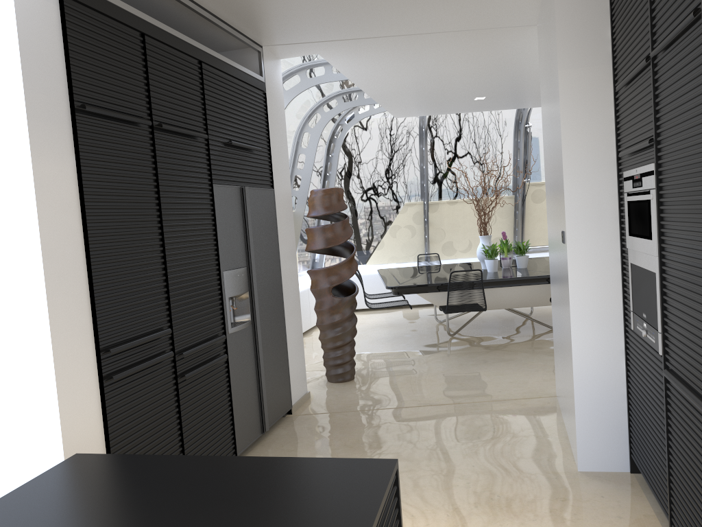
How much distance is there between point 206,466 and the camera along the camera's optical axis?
5.56ft

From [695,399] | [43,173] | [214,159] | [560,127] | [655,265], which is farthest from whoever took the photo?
[214,159]

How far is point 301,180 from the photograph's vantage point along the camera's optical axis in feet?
27.6

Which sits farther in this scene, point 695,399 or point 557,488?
point 557,488

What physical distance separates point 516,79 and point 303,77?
232cm

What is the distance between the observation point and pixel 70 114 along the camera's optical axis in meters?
2.59

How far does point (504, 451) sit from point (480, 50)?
11.1 ft

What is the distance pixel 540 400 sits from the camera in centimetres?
476

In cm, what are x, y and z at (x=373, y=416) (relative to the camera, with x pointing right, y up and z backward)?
(17, -118, -467)

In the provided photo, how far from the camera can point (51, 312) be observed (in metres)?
2.42

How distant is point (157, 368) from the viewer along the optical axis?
3.11 metres

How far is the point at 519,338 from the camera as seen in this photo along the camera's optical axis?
23.2 ft

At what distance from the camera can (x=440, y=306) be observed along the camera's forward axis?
692 centimetres

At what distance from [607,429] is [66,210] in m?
2.99

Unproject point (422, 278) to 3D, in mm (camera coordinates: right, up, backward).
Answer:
(863, -178, -7322)

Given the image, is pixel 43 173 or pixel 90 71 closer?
pixel 43 173

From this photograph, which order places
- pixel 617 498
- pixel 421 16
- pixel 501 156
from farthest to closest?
pixel 501 156 > pixel 421 16 > pixel 617 498

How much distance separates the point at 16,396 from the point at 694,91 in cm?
278

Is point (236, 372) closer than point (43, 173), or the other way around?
point (43, 173)

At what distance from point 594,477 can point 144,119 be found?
10.1 ft

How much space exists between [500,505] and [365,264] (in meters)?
7.56

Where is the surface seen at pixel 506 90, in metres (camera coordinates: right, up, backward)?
(1.84, 2.04, -7.19)

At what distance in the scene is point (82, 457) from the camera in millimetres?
1843
